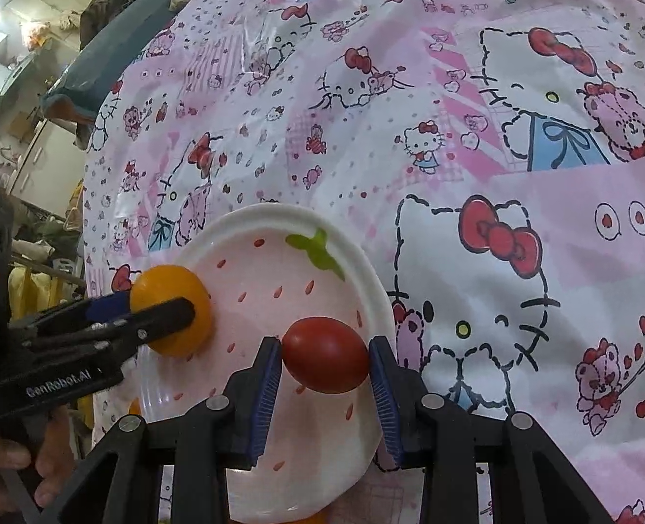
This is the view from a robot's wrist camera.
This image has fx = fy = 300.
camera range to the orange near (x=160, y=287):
0.179 metres.
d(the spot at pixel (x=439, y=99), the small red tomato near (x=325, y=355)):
0.167 metres.
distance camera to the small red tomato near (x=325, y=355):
0.115 metres.
